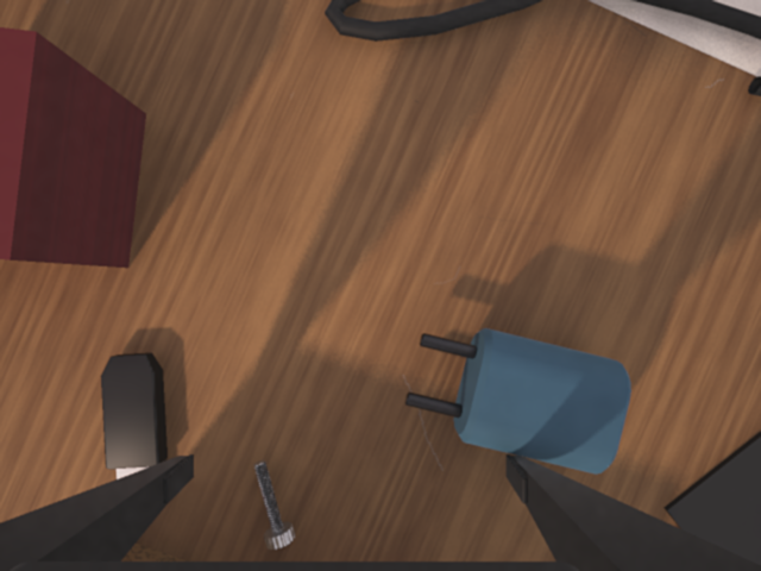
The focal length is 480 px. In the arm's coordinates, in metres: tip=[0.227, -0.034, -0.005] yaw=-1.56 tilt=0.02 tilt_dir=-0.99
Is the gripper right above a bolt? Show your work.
Bolt: pixel (277, 527)
Spot straight below the gripper: (352, 445)
Error right in the picture ≈ -0.024 m
Error up in the picture ≈ -0.025 m
Picture right, in the arm's axes = (cos(yaw), sin(yaw)) = (cos(-1.56), sin(-1.56)) = (0.011, -1.000)
Picture up, in the arm's axes = (-sin(yaw), cos(yaw)) = (1.000, 0.011)
Move = error right × picture right + error up × picture up = -0.024 × (0.011, -1.000) + (-0.025) × (1.000, 0.011) = (-0.025, 0.024) m
Goal = tip + move = (0.227, -0.034) + (-0.025, 0.024) = (0.202, -0.010) m
Distance to move = √((-0.025)² + 0.024²) = 0.035 m
Lined up (within 0.02 m)? 0.035 ≥ 0.02, so no
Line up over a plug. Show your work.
Plug: pixel (133, 413)
Spot straight below the gripper: (352, 445)
Error right in the picture ≈ -0.070 m
Error up in the picture ≈ 0.014 m
Picture right, in the arm's axes = (cos(yaw), sin(yaw)) = (cos(-1.56), sin(-1.56)) = (0.011, -1.000)
Picture up, in the arm's axes = (-sin(yaw), cos(yaw)) = (1.000, 0.011)
Move = error right × picture right + error up × picture up = -0.070 × (0.011, -1.000) + 0.014 × (1.000, 0.011) = (0.013, 0.070) m
Goal = tip + move = (0.227, -0.034) + (0.013, 0.070) = (0.240, 0.036) m
Distance to move = √(0.013² + 0.070²) = 0.071 m
Lined up before the move (within 0.02 m)? 0.071 ≥ 0.02, so no
